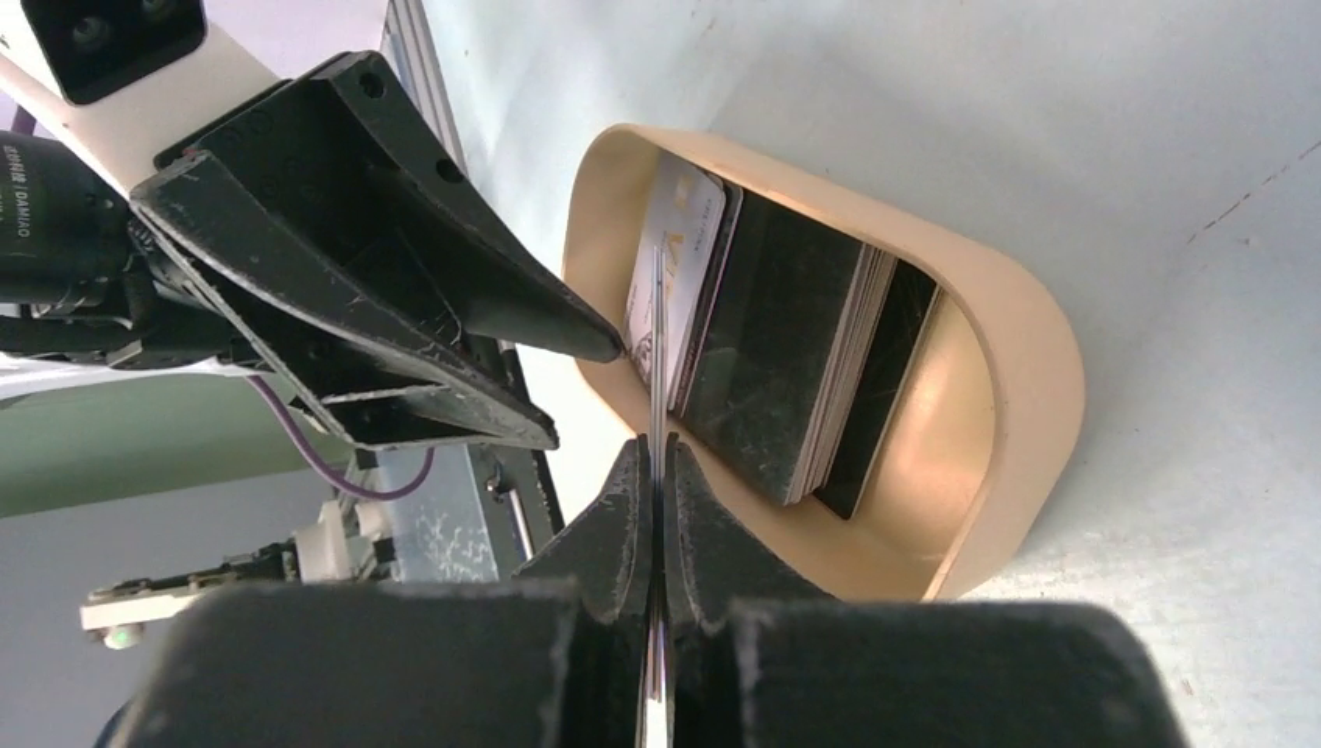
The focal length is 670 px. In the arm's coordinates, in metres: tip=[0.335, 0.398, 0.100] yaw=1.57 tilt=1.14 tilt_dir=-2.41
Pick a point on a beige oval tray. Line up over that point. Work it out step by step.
Beige oval tray: pixel (974, 451)
Where the gripper would land: (882, 410)
Error right in the picture ≈ 0.025 m
Error up in the picture ≈ -0.007 m
Picture right, in the arm's axes = (cos(yaw), sin(yaw)) = (cos(1.57), sin(1.57)) = (0.001, 1.000)
Picture up, in the arm's axes = (-sin(yaw), cos(yaw)) = (-1.000, 0.001)
Move = error right · picture right + error up · picture up = 0.025 · (0.001, 1.000) + (-0.007) · (-1.000, 0.001) = (0.007, 0.025) m
Target = tip + move = (0.335, 0.398) + (0.007, 0.025) = (0.342, 0.423) m
Length of the move = √(0.007² + 0.025²) = 0.026 m
Lined up already (within 0.02 m)? 0.026 ≥ 0.02, so no
